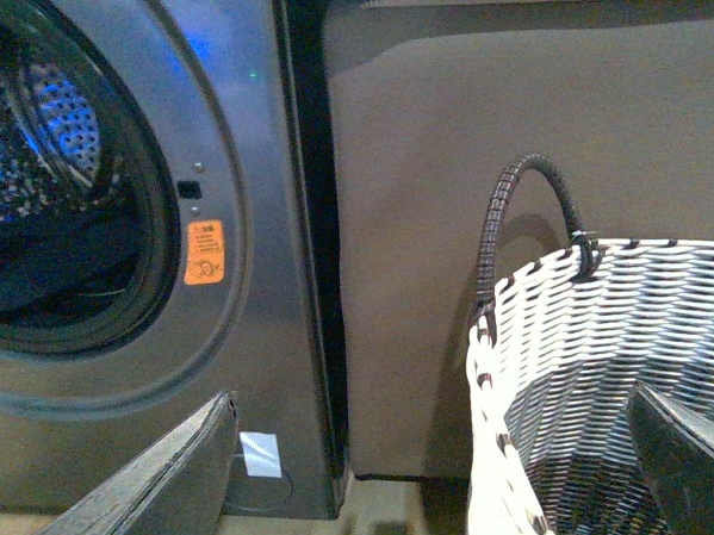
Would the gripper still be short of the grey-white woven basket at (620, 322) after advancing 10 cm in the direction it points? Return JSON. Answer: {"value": true}
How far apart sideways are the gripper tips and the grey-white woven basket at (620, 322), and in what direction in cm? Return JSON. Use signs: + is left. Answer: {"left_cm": -20.4}
